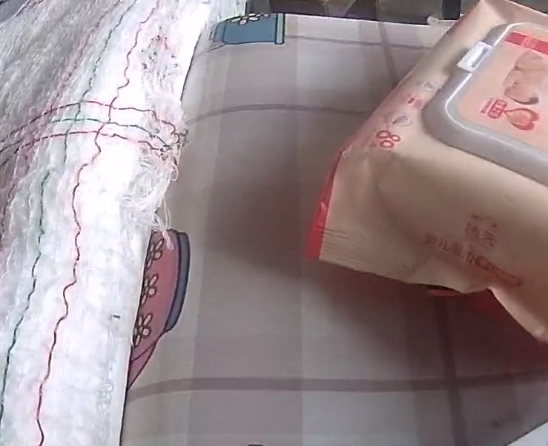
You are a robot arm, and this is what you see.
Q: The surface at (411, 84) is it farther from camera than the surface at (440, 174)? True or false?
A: True
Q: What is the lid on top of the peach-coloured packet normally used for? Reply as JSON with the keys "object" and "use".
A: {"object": "plastic lid", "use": "opening and reclosing the packet"}
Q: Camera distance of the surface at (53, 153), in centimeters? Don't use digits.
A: Twenty-one centimetres
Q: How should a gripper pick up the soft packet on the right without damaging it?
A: Grip it gently around its sides, without squeezing hard or catching the lid.
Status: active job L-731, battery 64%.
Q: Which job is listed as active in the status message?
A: The active job is L-731.
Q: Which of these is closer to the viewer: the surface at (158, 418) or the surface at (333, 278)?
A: The surface at (158, 418)
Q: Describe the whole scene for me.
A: A white woven cloth with red and green stitched lines and a frayed edge lies along the left side. On the right is a peach-coloured soft packet with a grey-rimmed plastic lid. Both are on a pale checked surface decorated with cup pictures.
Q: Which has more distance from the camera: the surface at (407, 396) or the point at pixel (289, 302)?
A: The point at pixel (289, 302)
